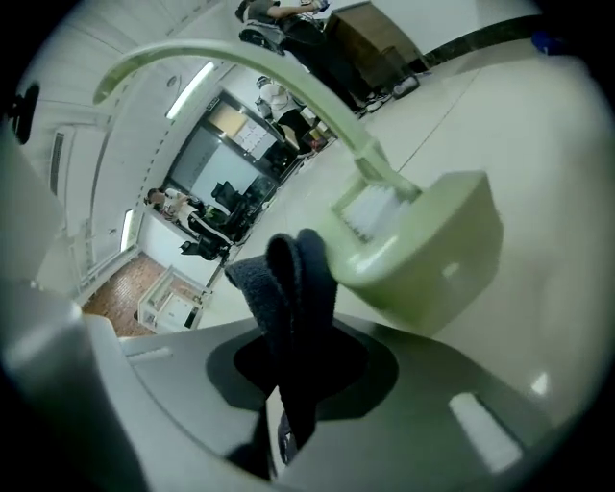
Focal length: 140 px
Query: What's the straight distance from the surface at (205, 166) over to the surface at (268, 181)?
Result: 160.9cm or so.
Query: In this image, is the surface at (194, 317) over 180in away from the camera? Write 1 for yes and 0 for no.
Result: 0
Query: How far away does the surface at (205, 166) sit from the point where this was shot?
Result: It's 280.7cm away.
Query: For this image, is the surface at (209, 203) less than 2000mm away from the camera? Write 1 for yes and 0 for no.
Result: 0
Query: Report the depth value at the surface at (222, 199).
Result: That's 268.0cm.
